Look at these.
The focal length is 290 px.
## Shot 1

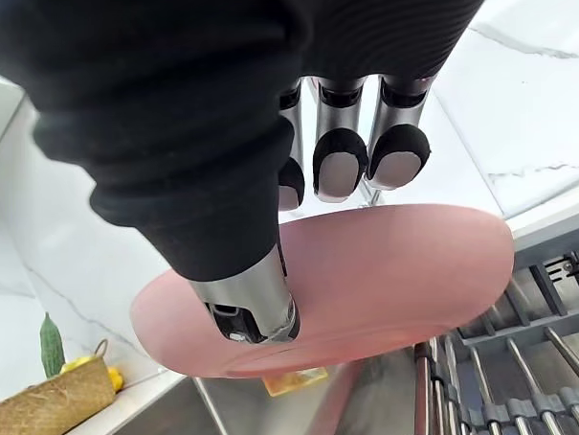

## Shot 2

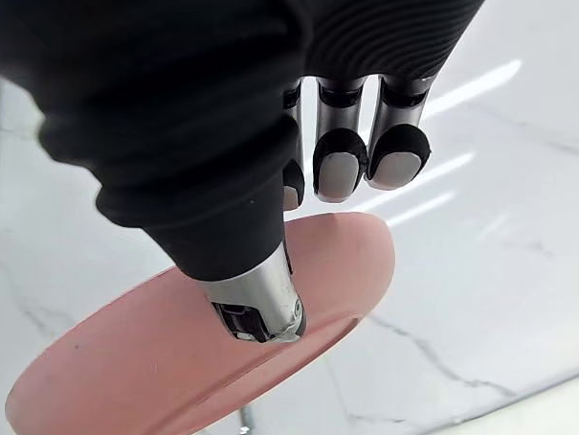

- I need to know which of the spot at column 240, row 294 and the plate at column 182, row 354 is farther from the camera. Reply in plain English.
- I'd go with the plate at column 182, row 354.
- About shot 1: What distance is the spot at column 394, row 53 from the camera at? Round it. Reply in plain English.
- Close to 0.07 m.
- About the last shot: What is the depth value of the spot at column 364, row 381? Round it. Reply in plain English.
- 0.47 m.
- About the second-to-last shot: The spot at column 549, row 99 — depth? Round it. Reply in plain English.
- 0.38 m from the camera.
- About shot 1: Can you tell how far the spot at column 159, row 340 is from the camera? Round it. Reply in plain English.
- Roughly 0.13 m from the viewpoint.
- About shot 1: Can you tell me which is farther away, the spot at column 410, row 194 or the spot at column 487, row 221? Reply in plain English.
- The spot at column 410, row 194 is farther.
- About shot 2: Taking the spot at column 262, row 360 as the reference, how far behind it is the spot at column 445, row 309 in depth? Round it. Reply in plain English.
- About 0.36 m.
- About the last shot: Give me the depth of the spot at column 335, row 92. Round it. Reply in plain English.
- Approximately 0.11 m.
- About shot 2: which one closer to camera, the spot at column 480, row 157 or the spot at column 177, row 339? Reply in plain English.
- Looks like the spot at column 177, row 339.
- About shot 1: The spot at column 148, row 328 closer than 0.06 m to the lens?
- No.
